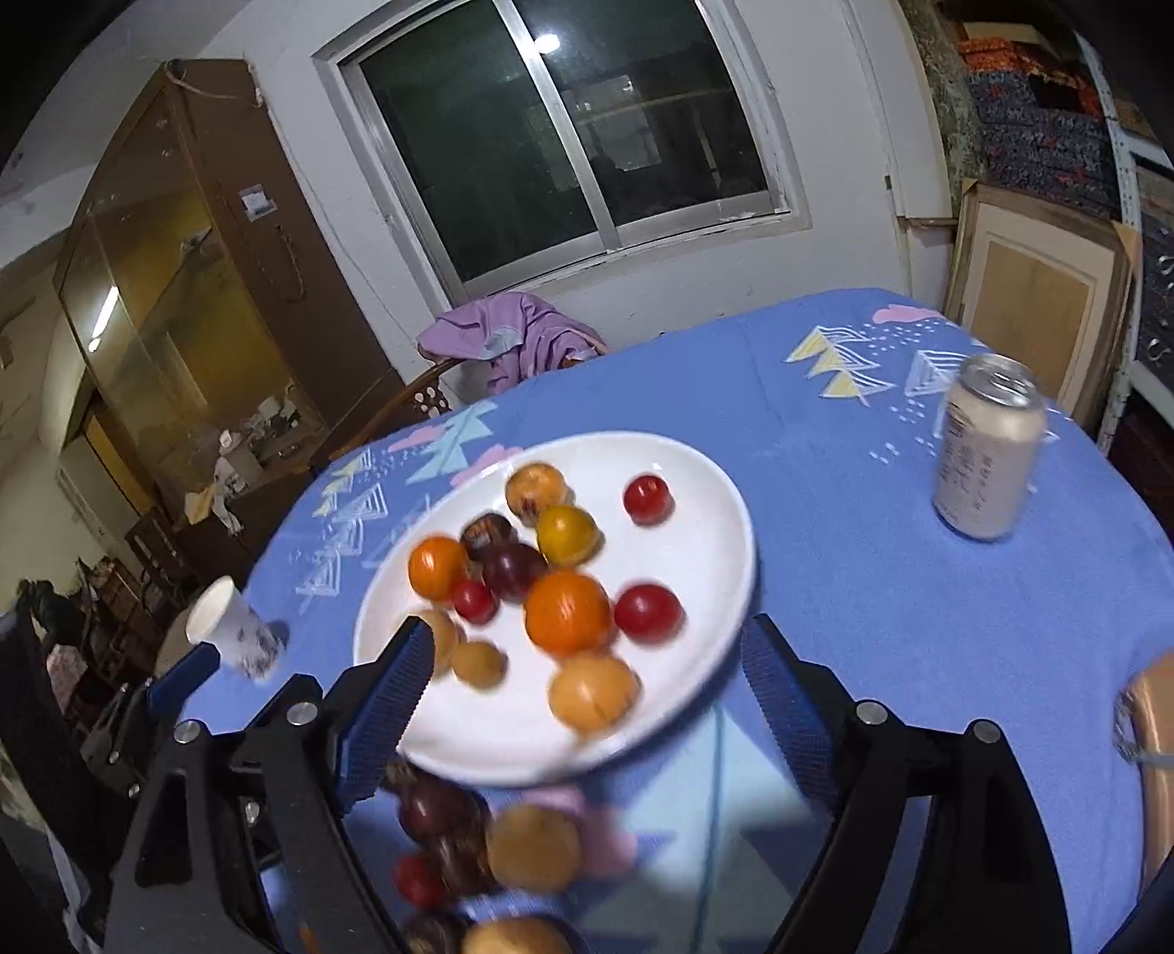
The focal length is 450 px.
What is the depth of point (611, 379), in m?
0.47
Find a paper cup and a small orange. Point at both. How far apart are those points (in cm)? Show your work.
Paper cup: pixel (221, 621), depth: about 27.3 cm
Small orange: pixel (569, 607), depth: about 21.2 cm
Difference across the image: about 29.9 cm
Depth difference = 27.3 - 21.2 = 6.1 cm
Distance = sqrt(difference across the image^2 + depth difference^2) = sqrt(29.9^2 + 6.1^2) = 30.5 cm
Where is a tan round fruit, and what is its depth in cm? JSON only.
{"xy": [532, 842], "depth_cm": 13.8}
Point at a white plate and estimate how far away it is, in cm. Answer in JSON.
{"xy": [503, 737], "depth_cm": 20.7}
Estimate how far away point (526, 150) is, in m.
1.04
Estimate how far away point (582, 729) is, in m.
0.18
